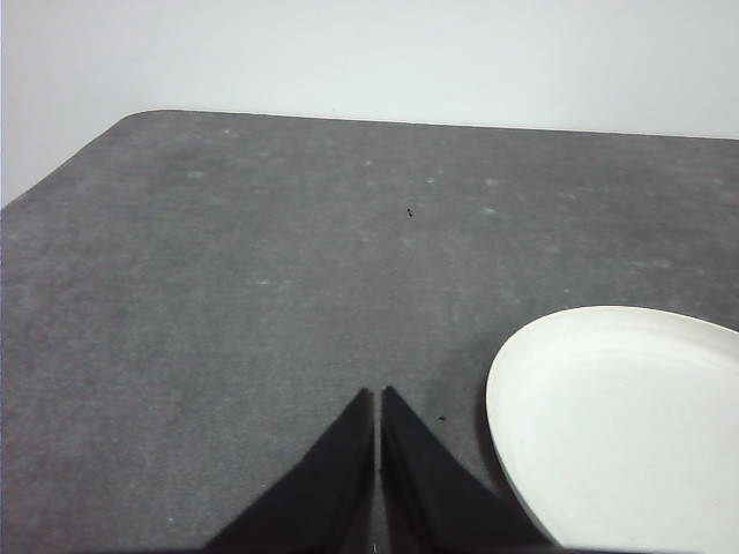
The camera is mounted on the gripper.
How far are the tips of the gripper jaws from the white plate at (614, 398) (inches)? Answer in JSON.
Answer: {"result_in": 8.8}
